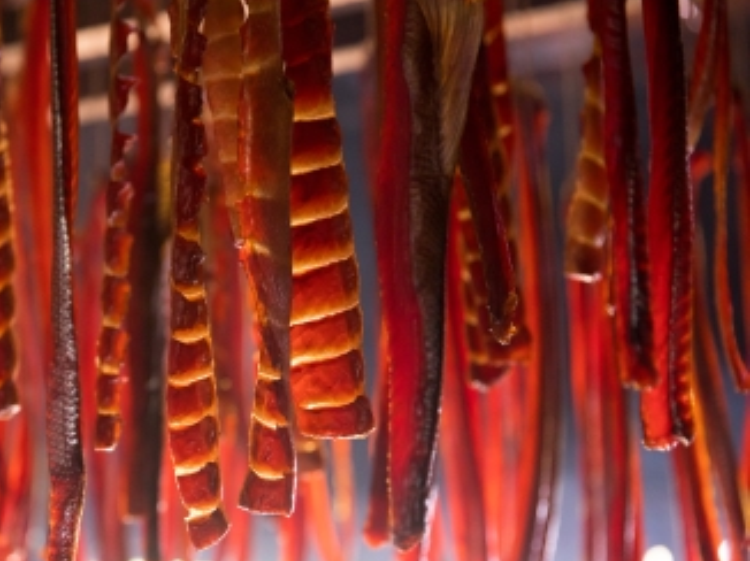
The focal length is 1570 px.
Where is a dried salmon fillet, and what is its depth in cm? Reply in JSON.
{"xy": [590, 185], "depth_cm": 164.3}
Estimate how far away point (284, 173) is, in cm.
144.5
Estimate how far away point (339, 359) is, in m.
1.426
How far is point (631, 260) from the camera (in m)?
1.519
